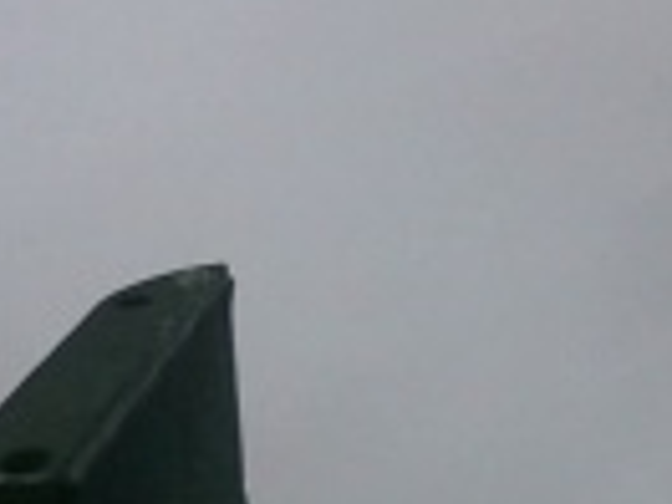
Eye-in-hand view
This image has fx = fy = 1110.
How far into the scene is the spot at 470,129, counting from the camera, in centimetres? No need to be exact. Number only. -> 40
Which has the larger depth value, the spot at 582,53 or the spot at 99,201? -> spot at 582,53
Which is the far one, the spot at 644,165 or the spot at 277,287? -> spot at 644,165
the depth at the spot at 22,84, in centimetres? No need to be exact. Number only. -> 41
